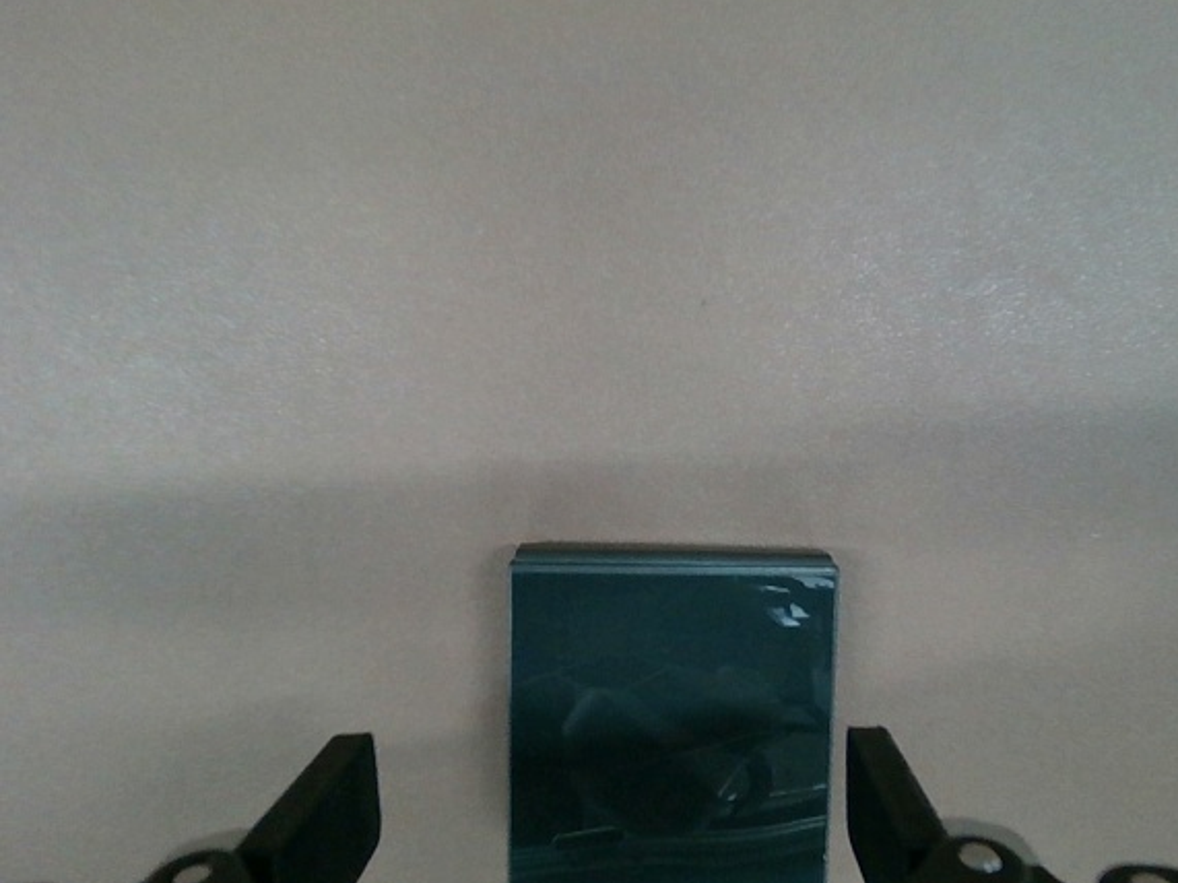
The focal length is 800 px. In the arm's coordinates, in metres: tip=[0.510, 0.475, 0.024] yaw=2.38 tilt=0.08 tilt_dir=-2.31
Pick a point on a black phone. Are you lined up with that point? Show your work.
Black phone: at (671, 729)
Where the gripper would land: (613, 737)
Offset right in the image ≈ 0.012 m
Offset up in the image ≈ 0.000 m
Image right, in the arm's axes = (cos(yaw), sin(yaw)) = (cos(2.38), sin(2.38)) = (-0.724, 0.690)
Image up, in the arm's axes = (-sin(yaw), cos(yaw)) = (-0.690, -0.724)
Move = offset right · image right + offset up · image up = 0.012 · (-0.724, 0.690) + 0.000 · (-0.690, -0.724) = (-0.009, 0.008) m
Target = tip + move = (0.510, 0.475) + (-0.009, 0.008) = (0.501, 0.483) m
Distance to move = √((-0.009)² + 0.008²) = 0.012 m
Lined up (within 0.02 m)? 0.012 < 0.02, so yes
